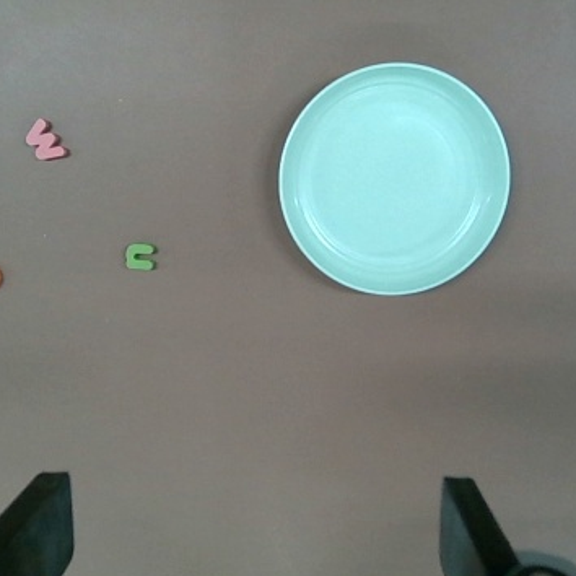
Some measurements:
The off-center distance of the green plate located at (396, 181) from the gripper centerline is 97 millimetres to the right.
The fingertips would draw level with the green plate located at (396, 181) after a forward move of 405 millimetres.
